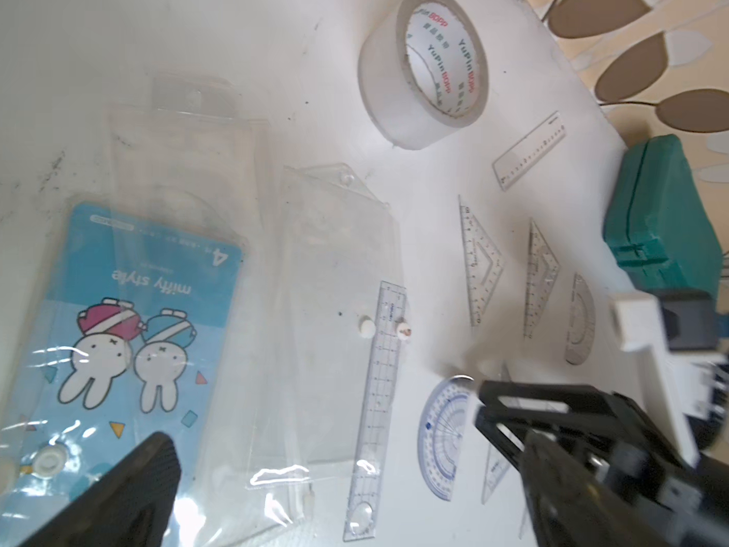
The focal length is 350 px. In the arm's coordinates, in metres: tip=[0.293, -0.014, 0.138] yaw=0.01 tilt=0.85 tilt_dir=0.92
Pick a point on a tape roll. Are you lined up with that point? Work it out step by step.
Tape roll: pixel (414, 83)
Where the gripper would land, going straight down: (225, 382)
Offset right in the picture ≈ 0.098 m
Offset up in the picture ≈ 0.176 m
Picture right, in the arm's axes = (cos(yaw), sin(yaw)) = (cos(0.01), sin(0.01)) = (1.000, 0.010)
Picture up, in the arm's axes = (-sin(yaw), cos(yaw)) = (-0.010, 1.000)
Move = offset right × picture right + offset up × picture up = 0.098 × (1.000, 0.010) + 0.176 × (-0.010, 1.000) = (0.096, 0.177) m
Goal = tip + move = (0.293, -0.014) + (0.096, 0.177) = (0.389, 0.163) m
Distance to move = √(0.096² + 0.177²) = 0.201 m
Lined up (within 0.02 m)? 0.201 ≥ 0.02, so no
